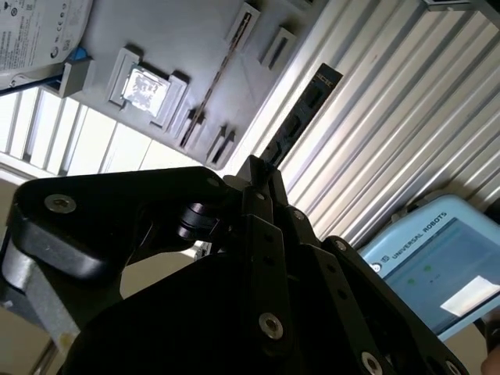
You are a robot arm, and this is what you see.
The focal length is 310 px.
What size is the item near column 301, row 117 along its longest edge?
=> 0.051 m
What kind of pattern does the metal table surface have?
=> parallel straight grooves
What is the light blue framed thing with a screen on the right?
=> a Universal Robots control tablet
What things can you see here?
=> black gripper, grey board with slots, shiny square piece, dark flat stick, labelled drive, touchscreen tablet, grooved metal table
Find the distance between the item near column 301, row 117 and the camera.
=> 0.138 m
